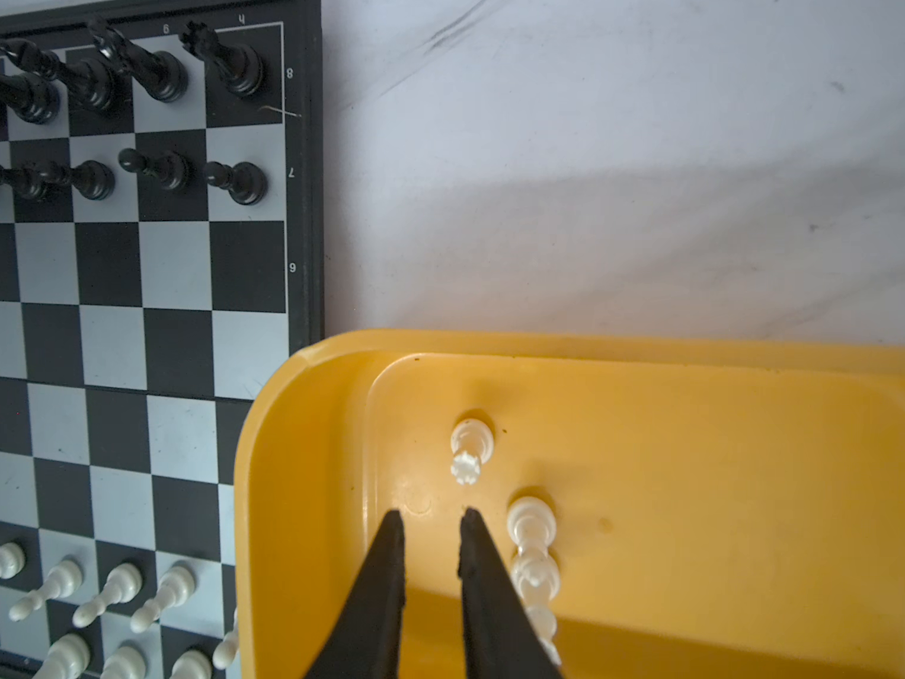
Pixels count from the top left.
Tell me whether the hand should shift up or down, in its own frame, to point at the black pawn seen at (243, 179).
Up.
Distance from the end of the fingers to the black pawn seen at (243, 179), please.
5.2 inches.
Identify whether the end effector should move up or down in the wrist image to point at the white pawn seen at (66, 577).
Down.
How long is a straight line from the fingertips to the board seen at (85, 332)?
7.4 inches.
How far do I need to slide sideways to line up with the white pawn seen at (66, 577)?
6.9 inches left.
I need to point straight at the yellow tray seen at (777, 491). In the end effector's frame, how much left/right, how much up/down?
5.2 inches right, 1.4 inches down.
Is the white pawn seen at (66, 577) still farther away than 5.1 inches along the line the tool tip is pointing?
No.
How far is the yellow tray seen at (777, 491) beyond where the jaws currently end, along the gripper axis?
1.6 inches.
